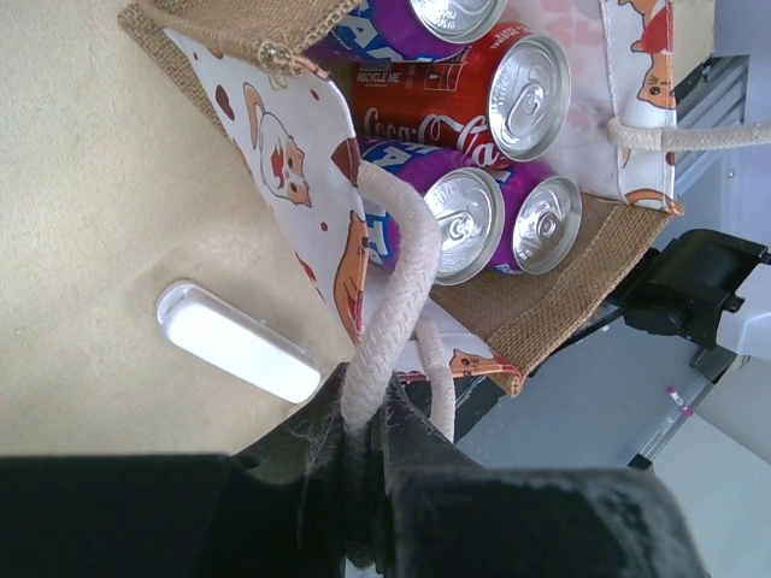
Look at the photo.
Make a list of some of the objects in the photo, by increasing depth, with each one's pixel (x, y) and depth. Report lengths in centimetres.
- purple soda can: [378, 30]; 18.1 cm
- red soda can: [505, 98]; 20.3 cm
- purple soda can: [466, 202]; 21.0 cm
- purple soda can: [542, 207]; 24.3 cm
- white plastic object: [193, 318]; 24.4 cm

